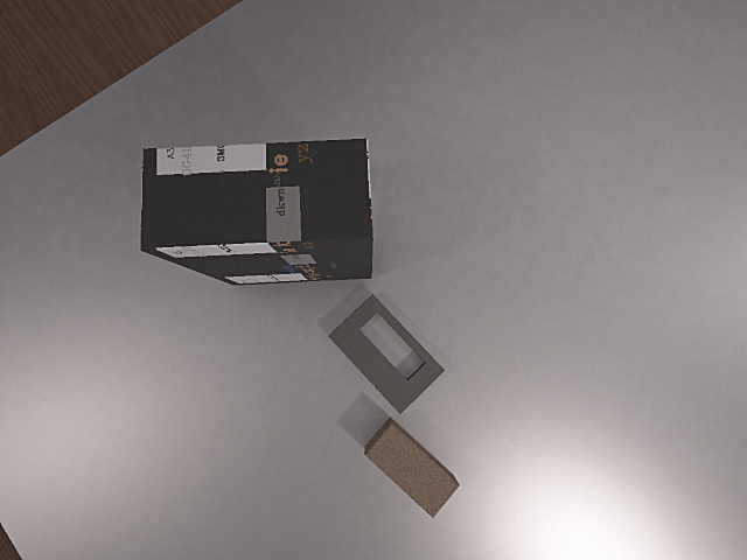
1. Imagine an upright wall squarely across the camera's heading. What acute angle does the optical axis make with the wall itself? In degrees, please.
7 degrees
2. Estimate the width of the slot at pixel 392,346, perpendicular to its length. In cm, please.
2 cm
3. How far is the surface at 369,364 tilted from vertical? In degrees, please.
90 degrees
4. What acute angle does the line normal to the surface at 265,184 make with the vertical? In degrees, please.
0 degrees
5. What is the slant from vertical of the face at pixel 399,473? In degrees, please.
90 degrees
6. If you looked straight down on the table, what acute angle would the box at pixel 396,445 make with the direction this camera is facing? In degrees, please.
52 degrees
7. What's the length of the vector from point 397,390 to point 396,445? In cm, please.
4 cm
